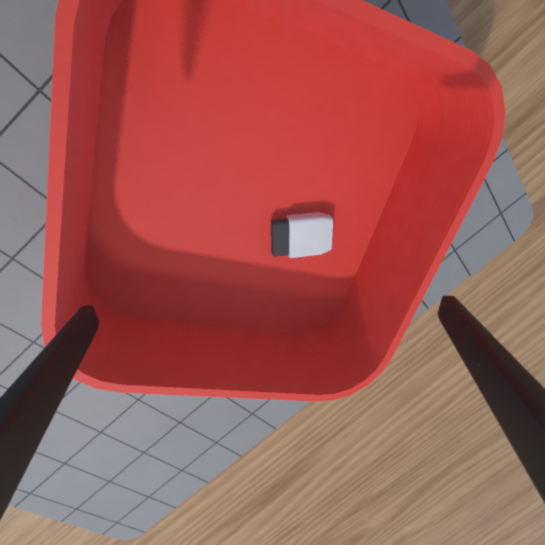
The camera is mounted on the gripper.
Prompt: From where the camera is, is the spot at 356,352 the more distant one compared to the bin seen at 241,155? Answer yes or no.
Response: yes

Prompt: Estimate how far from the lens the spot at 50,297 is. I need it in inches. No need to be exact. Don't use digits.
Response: six inches

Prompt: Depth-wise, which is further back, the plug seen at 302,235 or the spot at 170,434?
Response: the spot at 170,434

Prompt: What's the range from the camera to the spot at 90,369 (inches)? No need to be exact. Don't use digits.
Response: six inches

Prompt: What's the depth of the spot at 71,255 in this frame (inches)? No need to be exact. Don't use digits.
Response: six inches

